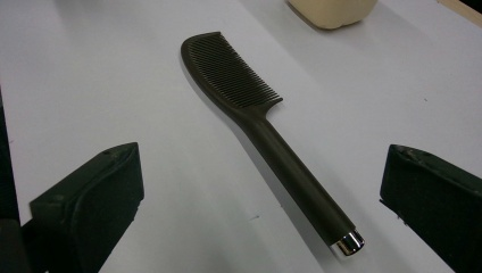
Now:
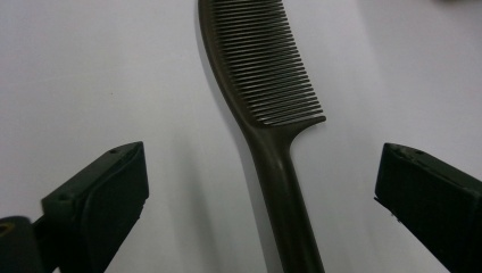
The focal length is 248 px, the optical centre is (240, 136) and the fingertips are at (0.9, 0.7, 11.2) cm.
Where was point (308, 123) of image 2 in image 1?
[273, 102]
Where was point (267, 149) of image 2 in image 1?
[250, 117]
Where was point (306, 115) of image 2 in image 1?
[269, 99]
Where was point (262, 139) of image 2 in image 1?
[244, 113]
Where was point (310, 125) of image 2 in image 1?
[275, 103]
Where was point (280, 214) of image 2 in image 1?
[273, 153]
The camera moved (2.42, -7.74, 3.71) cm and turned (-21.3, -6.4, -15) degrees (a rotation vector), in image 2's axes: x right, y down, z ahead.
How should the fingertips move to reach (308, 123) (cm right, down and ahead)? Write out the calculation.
Match in image 1: (273, 102)
Lens distortion: small
Without the rotation = (273, 102) rotated by (21.3, 6.4, 15) degrees = (330, 13)
Disparity in y = 13 - 123 = -110 px
Pixels from centre = 13 - 136 = -123 px
Depth = (focal length * move down - pixels from centre * move ahead) / disparity = (248 * (-7.74) - (-123) * 3.71) / (-110) = (-1919.52 - (-456.33)) / (-110) = -1463.19 / (-110) = 13.3 cm
Right of the camera = (x - centre x) * depth / focal length = (308 - 240) * 13.3 / 248 = 3.6 cm
Down from the camera = (y - centre y) * depth / focal length = (123 - 136) * 13.3 / 248 = -0.7 cm
Offset = (right, down, depth) - fingertips = (3.6, -0.7, 13.3) - (0.9, 0.7, 11.2) = (2.7, -1.4, 2.1) cm
Between the fingers? no
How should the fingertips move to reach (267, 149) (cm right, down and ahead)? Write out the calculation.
Match in image 1: (250, 117)
Lens distortion: small
Without the rotation = (250, 117) rotated by (21.3, 6.4, 15) degrees = (299, 25)
Disparity in y = 25 - 149 = -124 px
Pixels from centre = 25 - 136 = -111 px
Depth = (focal length * move down - pixels from centre * move ahead) / disparity = (248 * (-7.74) - (-111) * 3.71) / (-124) = (-1919.52 - (-411.81)) / (-124) = -1507.71 / (-124) = 12.2 cm
Right of the camera = (x - centre x) * depth / focal length = (267 - 240) * 12.2 / 248 = 1.3 cm
Down from the camera = (y - centre y) * depth / focal length = (149 - 136) * 12.2 / 248 = 0.6 cm
Offset = (right, down, depth) - fingertips = (1.3, 0.6, 12.2) - (0.9, 0.7, 11.2) = (0.4, -0.1, 1.0) cm
Between the fingers? maybe
